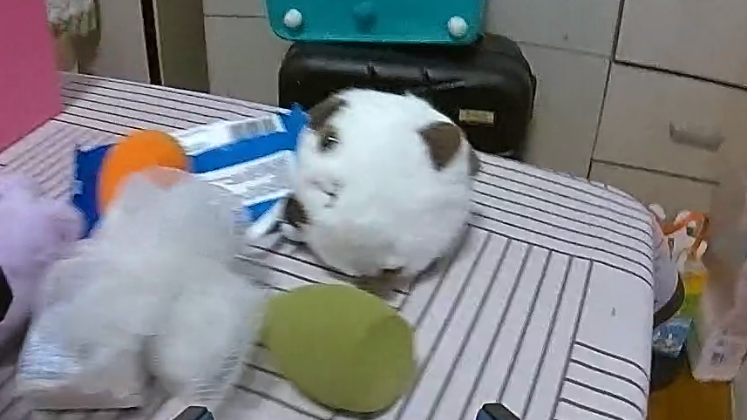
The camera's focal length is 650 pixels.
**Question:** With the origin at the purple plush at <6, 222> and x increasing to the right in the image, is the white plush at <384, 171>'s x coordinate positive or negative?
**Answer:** positive

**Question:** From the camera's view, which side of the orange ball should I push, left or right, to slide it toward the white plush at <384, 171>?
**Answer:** left

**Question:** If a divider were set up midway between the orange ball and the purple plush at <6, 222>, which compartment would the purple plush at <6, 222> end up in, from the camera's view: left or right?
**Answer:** left

